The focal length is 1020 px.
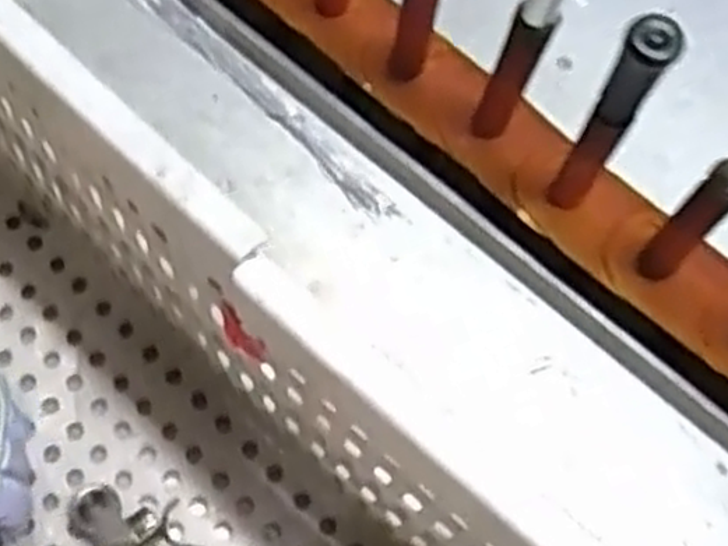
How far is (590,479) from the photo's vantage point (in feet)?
1.53

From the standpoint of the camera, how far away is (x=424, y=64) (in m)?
0.50

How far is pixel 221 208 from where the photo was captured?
1.220 ft

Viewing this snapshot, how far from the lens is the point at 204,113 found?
1.676 feet

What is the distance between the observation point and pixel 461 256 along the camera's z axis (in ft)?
1.63

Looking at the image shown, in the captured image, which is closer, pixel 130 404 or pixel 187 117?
pixel 187 117

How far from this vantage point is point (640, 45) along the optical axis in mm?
356

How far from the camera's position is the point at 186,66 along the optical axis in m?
0.52

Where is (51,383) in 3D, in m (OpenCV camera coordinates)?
(-0.198, 0.070, 0.628)

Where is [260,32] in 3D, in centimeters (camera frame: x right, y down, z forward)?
(-5.5, -12.4, 52.1)

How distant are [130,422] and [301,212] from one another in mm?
214

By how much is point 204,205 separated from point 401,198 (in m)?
0.15

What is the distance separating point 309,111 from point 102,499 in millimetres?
252

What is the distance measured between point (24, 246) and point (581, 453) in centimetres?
37.9

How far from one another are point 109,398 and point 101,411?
0.033 feet

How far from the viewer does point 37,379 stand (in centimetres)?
62.8

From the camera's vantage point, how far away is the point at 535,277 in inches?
19.28

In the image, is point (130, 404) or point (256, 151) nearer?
point (256, 151)

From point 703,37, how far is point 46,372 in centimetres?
42.6

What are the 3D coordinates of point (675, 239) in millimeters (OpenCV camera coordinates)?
(128, -14, 443)
